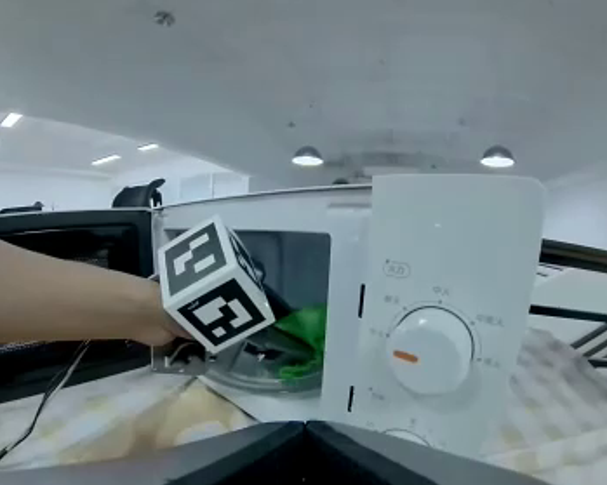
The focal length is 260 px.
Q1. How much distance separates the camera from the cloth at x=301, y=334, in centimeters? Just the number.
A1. 30.2

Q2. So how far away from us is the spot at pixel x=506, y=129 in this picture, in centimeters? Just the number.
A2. 394.0

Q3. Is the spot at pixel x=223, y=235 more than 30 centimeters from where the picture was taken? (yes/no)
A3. no

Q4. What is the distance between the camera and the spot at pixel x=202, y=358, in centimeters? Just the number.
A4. 23.5

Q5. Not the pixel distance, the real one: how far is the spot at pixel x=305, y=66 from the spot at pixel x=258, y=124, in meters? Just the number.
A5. 1.649

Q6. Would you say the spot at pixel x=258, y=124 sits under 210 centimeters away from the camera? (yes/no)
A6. no

